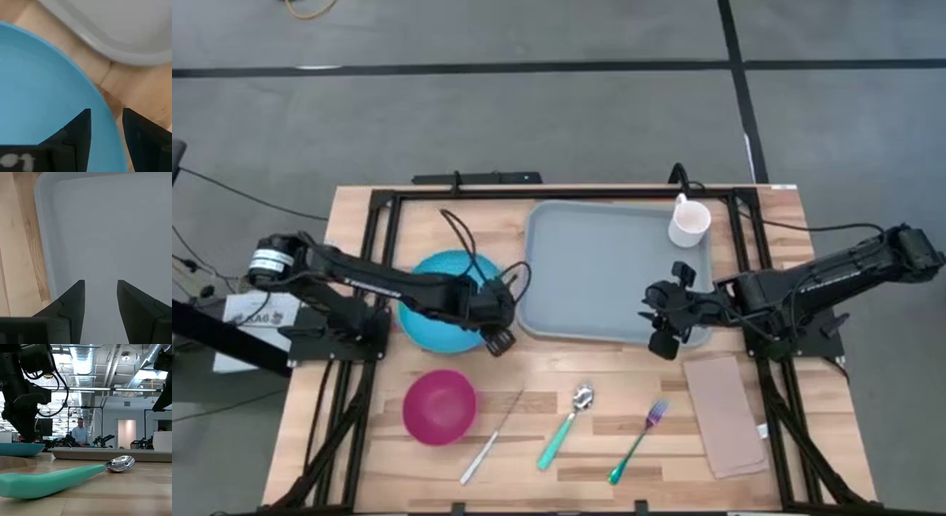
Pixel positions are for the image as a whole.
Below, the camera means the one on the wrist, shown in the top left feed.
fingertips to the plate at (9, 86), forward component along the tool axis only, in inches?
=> 1.4
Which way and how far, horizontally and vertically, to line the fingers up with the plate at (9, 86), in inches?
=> 3.4 left, then 0.3 up
